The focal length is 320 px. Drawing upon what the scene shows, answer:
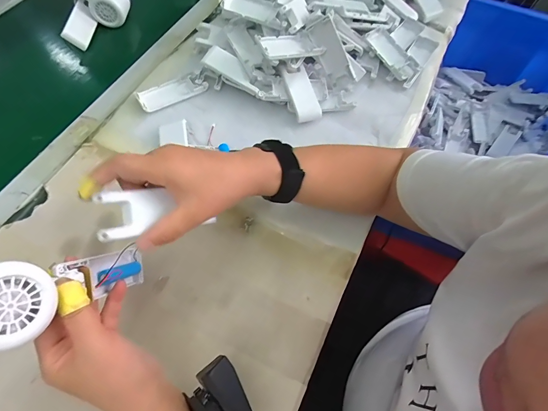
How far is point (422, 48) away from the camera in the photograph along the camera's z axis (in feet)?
1.719

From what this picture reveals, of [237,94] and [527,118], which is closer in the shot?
[237,94]

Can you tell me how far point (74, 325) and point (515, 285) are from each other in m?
0.323

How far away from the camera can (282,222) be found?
0.413m

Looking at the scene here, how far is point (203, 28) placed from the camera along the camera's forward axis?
51.5 cm

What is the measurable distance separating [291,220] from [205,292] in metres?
0.138

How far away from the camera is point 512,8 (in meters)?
0.637

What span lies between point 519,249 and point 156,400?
29.2cm

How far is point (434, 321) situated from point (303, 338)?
0.447ft

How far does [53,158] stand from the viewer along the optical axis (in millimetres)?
440

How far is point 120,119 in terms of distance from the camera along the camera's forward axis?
460 millimetres

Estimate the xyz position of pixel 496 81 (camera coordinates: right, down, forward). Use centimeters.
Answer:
(53.8, -30.1, 78.0)

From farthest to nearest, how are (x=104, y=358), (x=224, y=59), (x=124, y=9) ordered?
(x=124, y=9) → (x=224, y=59) → (x=104, y=358)

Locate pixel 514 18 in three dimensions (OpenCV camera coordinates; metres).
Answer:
(0.480, -0.372, 0.642)

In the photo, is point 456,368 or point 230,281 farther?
point 230,281

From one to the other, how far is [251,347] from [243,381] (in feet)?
0.108

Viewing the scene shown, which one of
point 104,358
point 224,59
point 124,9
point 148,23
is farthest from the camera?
point 148,23

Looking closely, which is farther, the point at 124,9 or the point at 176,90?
the point at 124,9

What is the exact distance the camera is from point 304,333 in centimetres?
35.8

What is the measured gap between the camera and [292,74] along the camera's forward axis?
482 mm

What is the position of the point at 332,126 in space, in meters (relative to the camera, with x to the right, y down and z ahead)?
(0.086, -0.117, 0.477)

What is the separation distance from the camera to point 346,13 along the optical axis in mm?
489
